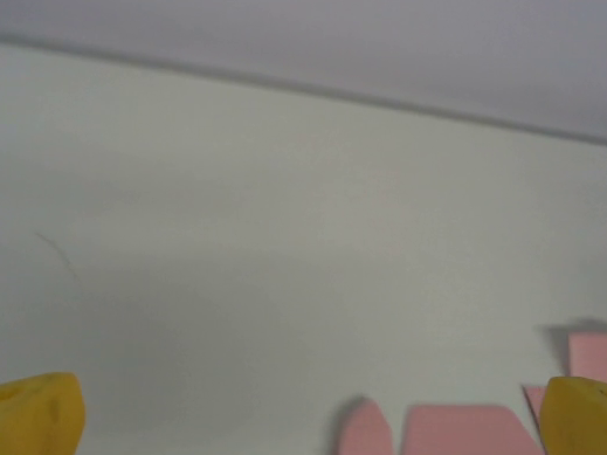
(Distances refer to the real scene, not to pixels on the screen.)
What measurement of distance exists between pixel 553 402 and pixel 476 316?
25.7 cm

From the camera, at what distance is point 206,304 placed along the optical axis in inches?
11.07

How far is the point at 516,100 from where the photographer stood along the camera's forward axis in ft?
1.734

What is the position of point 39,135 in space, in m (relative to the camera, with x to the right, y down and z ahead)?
(-0.193, -0.068, 0.333)

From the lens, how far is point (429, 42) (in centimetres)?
46.4

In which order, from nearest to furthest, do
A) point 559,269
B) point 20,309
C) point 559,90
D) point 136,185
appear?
point 20,309 → point 136,185 → point 559,269 → point 559,90

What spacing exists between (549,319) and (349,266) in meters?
0.162

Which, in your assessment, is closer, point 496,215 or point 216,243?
point 216,243

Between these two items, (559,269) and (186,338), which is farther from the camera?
(559,269)

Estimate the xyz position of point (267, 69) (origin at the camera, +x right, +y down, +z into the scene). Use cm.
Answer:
(-3.7, -16.0, 46.4)

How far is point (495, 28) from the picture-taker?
45.9 centimetres

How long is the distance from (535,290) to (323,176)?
0.635 feet

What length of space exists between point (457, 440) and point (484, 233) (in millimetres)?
185

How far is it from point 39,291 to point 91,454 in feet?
0.319

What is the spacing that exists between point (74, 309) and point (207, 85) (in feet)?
0.806

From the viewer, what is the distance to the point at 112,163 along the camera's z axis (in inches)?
13.13

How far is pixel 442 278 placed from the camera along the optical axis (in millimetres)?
345

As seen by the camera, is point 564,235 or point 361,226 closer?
point 361,226

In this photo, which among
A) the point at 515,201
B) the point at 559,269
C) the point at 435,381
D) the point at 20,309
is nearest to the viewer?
the point at 20,309

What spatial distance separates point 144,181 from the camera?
1.084ft

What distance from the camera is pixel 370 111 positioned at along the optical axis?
1.523ft

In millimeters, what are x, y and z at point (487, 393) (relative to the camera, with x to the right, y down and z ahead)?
(118, 106, 293)

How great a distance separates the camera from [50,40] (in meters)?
0.411
